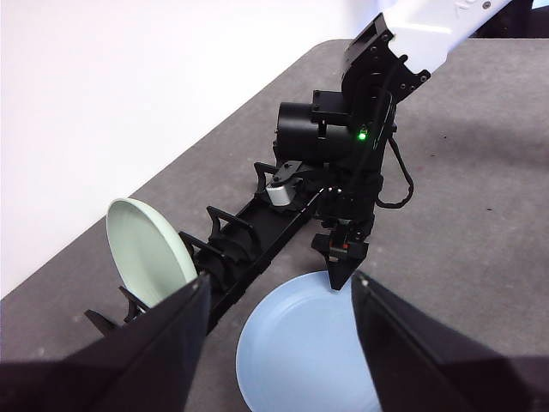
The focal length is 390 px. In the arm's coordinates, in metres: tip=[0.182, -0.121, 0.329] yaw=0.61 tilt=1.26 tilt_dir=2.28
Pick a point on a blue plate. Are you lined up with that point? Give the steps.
Blue plate: at (300, 353)
Going straight down, the gripper lands: below the image
Offset right in the image ~ -0.077 m
Offset up in the image ~ 0.161 m
Image right, in the arm's axes = (cos(yaw), sin(yaw)) = (cos(0.61), sin(0.61)) = (0.820, 0.573)
Image up, in the arm's axes = (-sin(yaw), cos(yaw)) = (-0.573, 0.820)
Move = offset right * image right + offset up * image up = -0.077 * (0.820, 0.573) + 0.161 * (-0.573, 0.820) = (-0.155, 0.088) m
Target = tip + move = (0.182, -0.121) + (-0.155, 0.088) = (0.027, -0.033) m
Length of the move = sqrt((-0.155)**2 + 0.088**2) = 0.178 m
Lined up (within 0.02 m)? 0.178 >= 0.02, so no
